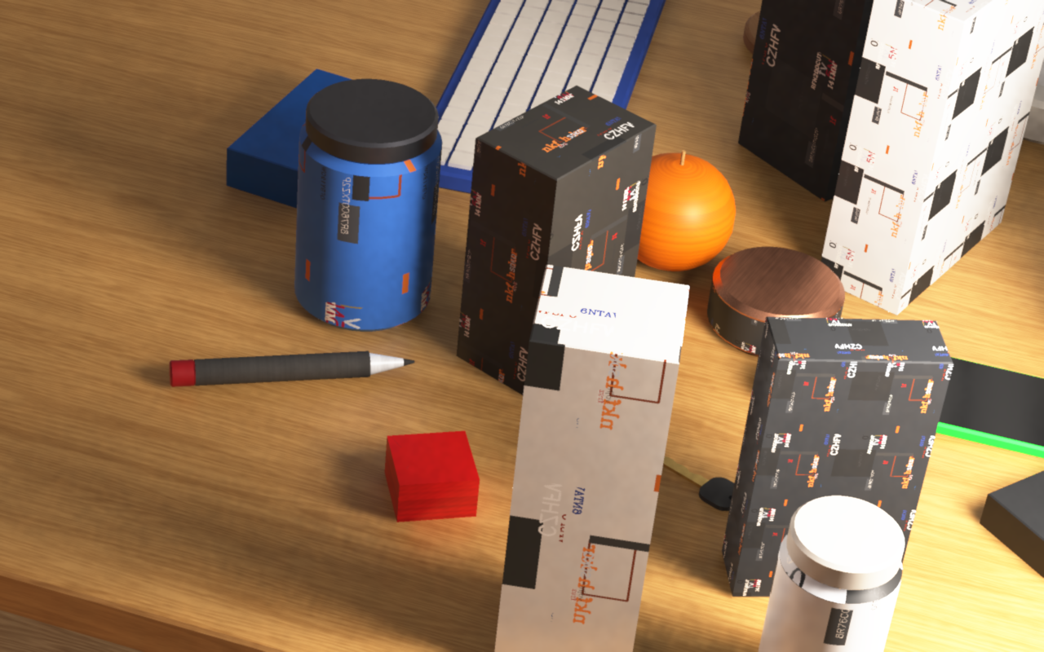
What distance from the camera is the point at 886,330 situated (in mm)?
1135

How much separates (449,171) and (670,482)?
1.086ft

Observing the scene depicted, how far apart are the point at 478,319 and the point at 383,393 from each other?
73 mm

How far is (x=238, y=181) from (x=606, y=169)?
12.66 inches

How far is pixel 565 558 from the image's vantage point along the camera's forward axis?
109.3cm

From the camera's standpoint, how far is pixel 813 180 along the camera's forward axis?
154.4 cm

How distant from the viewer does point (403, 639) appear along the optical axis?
3.787ft

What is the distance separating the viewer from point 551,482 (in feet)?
3.50

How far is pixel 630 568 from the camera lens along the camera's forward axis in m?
1.09

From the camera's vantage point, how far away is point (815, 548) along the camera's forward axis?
106.4cm

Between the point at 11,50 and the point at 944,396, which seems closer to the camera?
the point at 944,396

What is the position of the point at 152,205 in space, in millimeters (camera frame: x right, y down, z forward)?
(-248, -80, 1465)

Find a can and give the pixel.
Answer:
[769,292]

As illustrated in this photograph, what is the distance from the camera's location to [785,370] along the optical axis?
1.11 m

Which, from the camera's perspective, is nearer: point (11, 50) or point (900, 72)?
point (900, 72)

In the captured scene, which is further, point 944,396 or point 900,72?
point 900,72

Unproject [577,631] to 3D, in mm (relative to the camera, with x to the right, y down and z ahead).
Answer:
(29, 156, 1120)

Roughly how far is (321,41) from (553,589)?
2.240ft

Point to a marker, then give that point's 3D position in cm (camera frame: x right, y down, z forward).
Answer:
[280, 367], at (-14.5, 2.5, 131.3)
